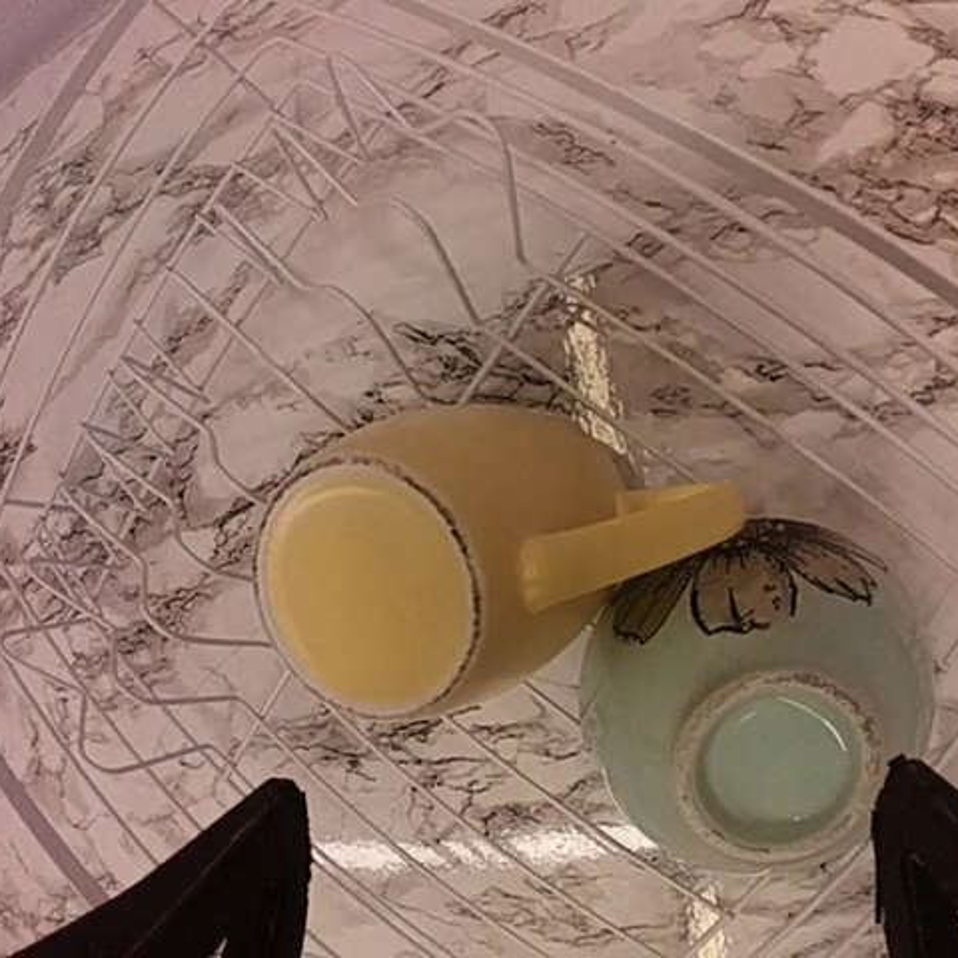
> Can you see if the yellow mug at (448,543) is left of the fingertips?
Yes.
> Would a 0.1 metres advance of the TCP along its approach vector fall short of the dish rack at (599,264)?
Yes.
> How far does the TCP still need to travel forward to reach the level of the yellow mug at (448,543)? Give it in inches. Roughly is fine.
2 inches.
